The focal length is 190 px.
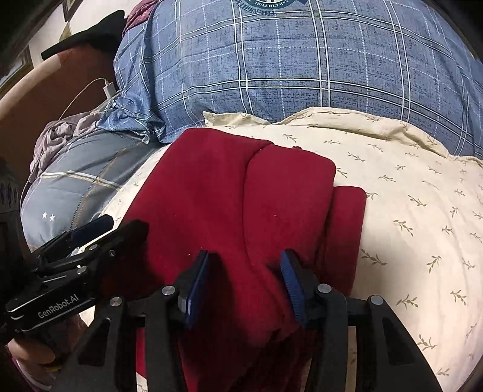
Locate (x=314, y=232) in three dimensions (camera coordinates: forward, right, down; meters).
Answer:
(0.117, 0.046, 0.018)

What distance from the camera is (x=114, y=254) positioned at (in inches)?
4.36

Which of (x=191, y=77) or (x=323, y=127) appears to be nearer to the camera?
(x=323, y=127)

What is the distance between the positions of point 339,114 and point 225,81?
0.749 ft

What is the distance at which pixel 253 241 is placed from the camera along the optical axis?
12.2cm

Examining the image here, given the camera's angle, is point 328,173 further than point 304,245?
Yes

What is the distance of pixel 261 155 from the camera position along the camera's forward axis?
163 millimetres

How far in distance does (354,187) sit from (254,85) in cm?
26.7

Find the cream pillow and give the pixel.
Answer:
[422,211]

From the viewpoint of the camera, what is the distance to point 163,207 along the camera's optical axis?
0.15m

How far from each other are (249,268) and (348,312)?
65 millimetres

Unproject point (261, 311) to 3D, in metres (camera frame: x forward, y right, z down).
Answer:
(0.092, 0.010, 0.059)

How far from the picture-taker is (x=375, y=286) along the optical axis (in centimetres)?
10.5

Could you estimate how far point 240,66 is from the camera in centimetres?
29.0

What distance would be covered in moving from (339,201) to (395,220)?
67mm

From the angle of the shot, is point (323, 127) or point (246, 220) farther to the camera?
point (323, 127)

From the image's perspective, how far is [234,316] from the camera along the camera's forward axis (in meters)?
0.09

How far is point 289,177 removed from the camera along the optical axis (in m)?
0.14
